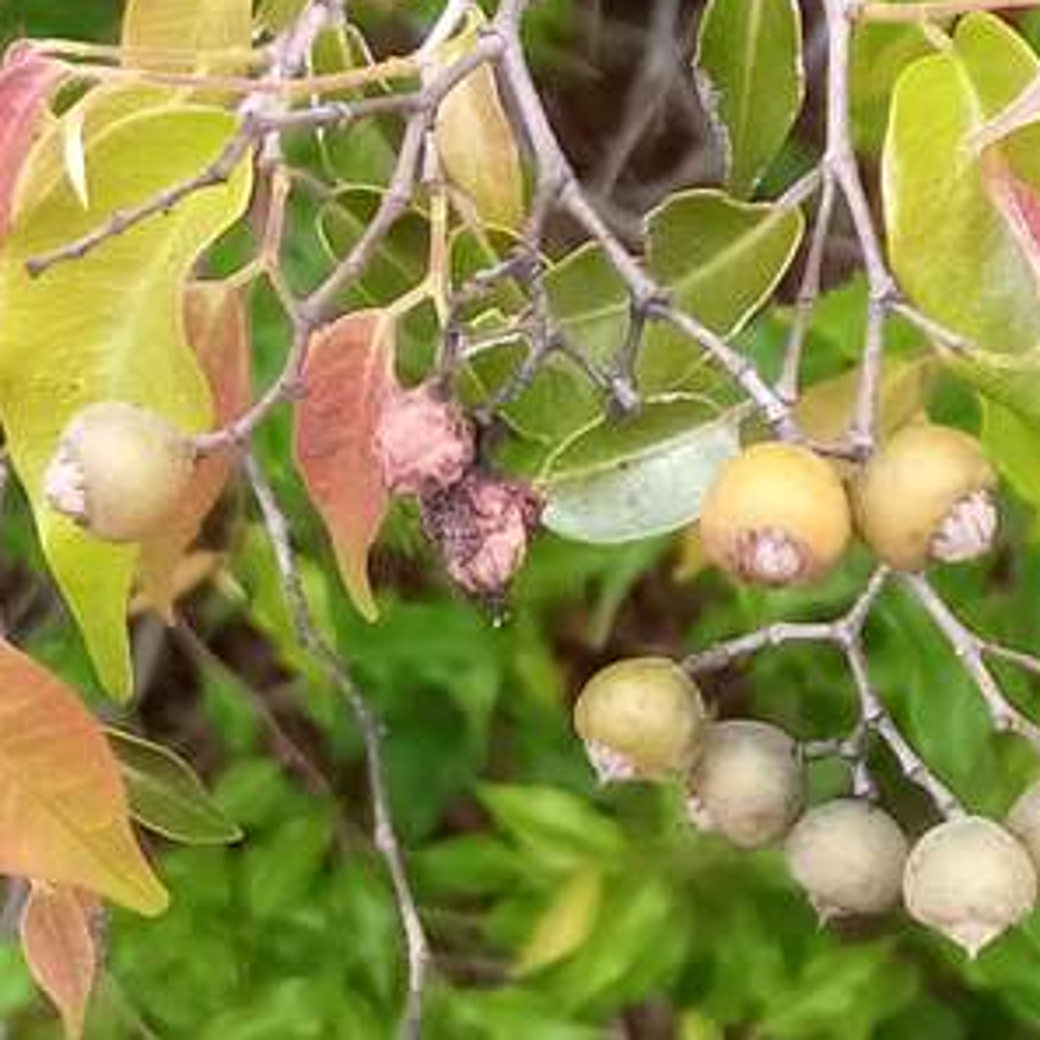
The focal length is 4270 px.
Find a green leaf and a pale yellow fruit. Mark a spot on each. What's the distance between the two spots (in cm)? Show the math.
Green leaf: pixel (103, 323), depth ≈ 35.7 cm
Pale yellow fruit: pixel (775, 516), depth ≈ 32.5 cm
Difference in the image plane ≈ 5.9 cm
Depth difference = 35.7 - 32.5 = 3.2 cm
Straight-line distance = √(difference in the image plane² + depth difference²) = √(5.9² + 3.2²) = 6.7 cm
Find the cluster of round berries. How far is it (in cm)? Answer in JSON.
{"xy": [856, 831], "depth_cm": 36.2}
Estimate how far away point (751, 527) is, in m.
0.326
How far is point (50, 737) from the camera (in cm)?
35.7
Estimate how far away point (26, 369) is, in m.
0.357
